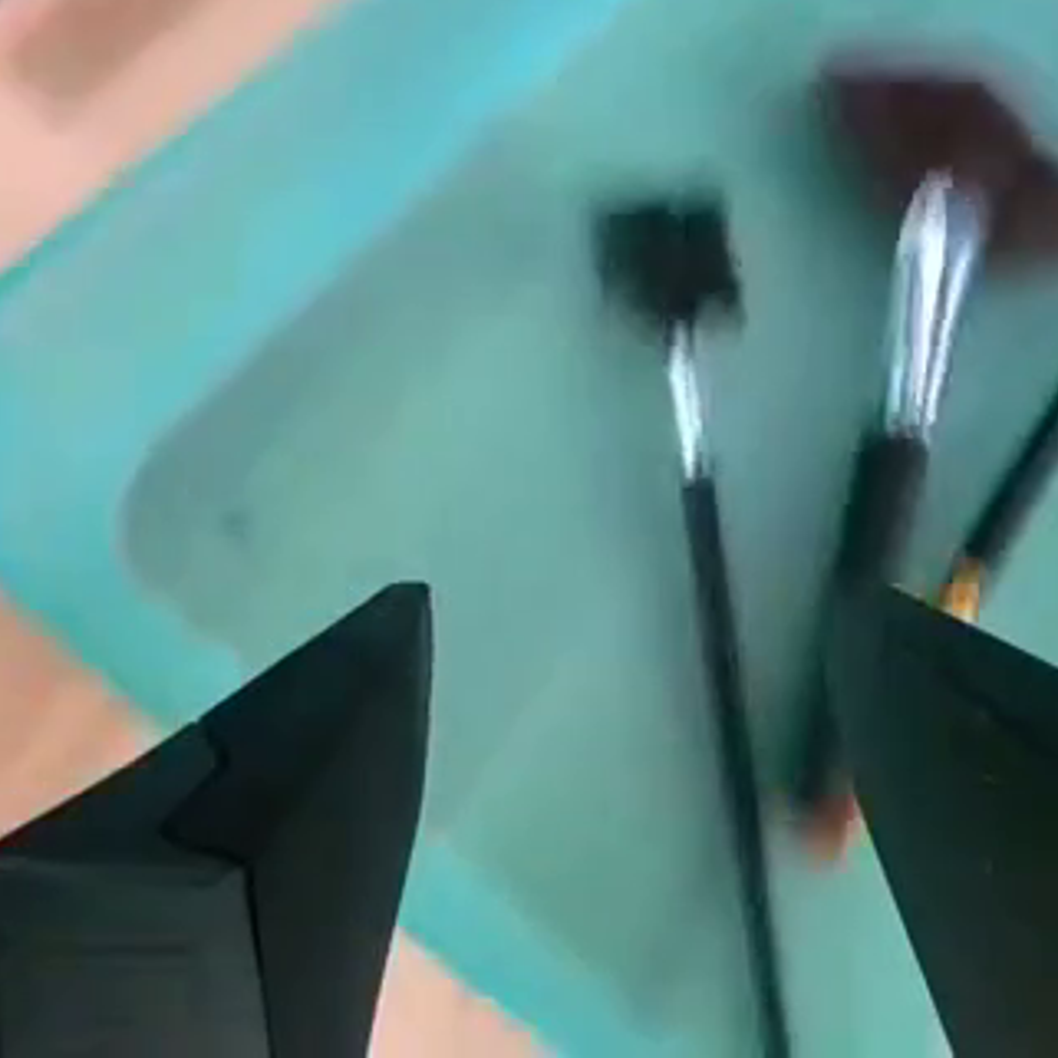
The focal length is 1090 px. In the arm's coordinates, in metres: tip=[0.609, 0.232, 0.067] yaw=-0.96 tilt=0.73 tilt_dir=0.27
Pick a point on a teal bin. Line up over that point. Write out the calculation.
Teal bin: at (298, 397)
Going straight down, the gripper lands at: (503, 705)
Offset right in the image: about -0.034 m
Offset up in the image: about 0.045 m
Image right, in the arm's axes = (cos(yaw), sin(yaw)) = (cos(-0.96), sin(-0.96)) = (0.574, -0.819)
Image up, in the arm's axes = (-sin(yaw), cos(yaw)) = (0.819, 0.574)
Move = offset right * image right + offset up * image up = -0.034 * (0.574, -0.819) + 0.045 * (0.819, 0.574) = (0.017, 0.054) m
New position = tip + move = (0.609, 0.232) + (0.017, 0.054) = (0.626, 0.286) m
Distance to move = sqrt(0.017^2 + 0.054^2) = 0.057 m
Lined up before the move (within 0.02 m)? 0.057 >= 0.02, so no
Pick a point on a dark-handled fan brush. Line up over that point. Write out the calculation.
Dark-handled fan brush: at (1013, 496)
Going straight down, the gripper lands at: (503, 705)
Offset right in the image: about 0.102 m
Offset up in the image: about 0.042 m
Image right, in the arm's axes = (cos(yaw), sin(yaw)) = (cos(-0.96), sin(-0.96)) = (0.574, -0.819)
Image up, in the arm's axes = (-sin(yaw), cos(yaw)) = (0.819, 0.574)
Move = offset right * image right + offset up * image up = 0.102 * (0.574, -0.819) + 0.042 * (0.819, 0.574) = (0.093, -0.059) m
New position = tip + move = (0.609, 0.232) + (0.093, -0.059) = (0.702, 0.173) m
Distance to move = sqrt(0.093^2 + (-0.059)^2) = 0.110 m
Lined up before the move (within 0.02 m)? 0.110 >= 0.02, so no
